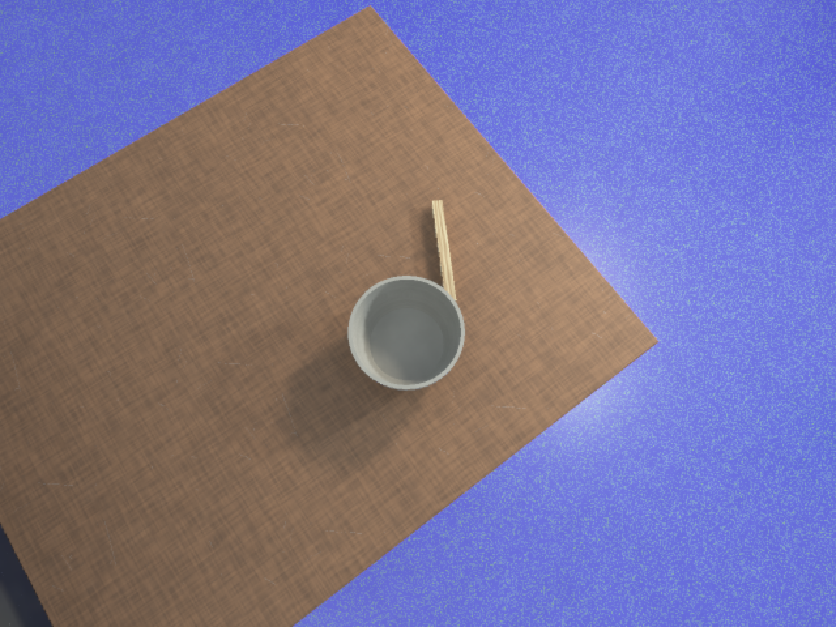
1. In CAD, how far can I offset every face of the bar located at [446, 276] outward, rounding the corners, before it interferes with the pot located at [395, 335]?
roughly 1.4cm
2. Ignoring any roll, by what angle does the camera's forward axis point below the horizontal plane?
roughly 74 degrees
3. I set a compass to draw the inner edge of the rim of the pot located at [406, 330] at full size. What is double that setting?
roughly 11.8cm
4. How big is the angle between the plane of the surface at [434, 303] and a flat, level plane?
roughly 74 degrees
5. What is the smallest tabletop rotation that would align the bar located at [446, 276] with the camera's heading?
roughly 9 degrees
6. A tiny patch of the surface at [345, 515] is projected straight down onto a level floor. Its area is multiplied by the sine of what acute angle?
roughly 90 degrees
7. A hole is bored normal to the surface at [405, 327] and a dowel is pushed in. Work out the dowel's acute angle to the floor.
roughly 90 degrees
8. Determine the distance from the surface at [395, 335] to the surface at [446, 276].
roughly 9.4cm
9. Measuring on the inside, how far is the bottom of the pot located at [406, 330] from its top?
roughly 6.1cm
